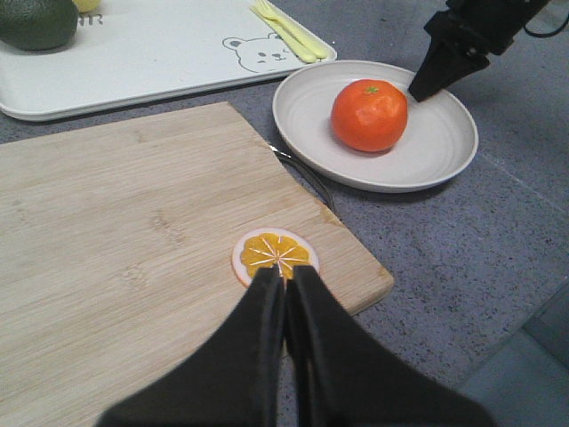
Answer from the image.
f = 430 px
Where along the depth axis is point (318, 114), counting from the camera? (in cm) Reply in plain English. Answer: Point (318, 114) sits about 46.3 cm away.
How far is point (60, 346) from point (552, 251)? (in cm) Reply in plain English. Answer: approx 37.0 cm
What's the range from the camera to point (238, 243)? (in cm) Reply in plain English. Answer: It's roughly 29.6 cm from the lens.
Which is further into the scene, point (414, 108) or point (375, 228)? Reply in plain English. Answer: Point (414, 108) lies farther out.
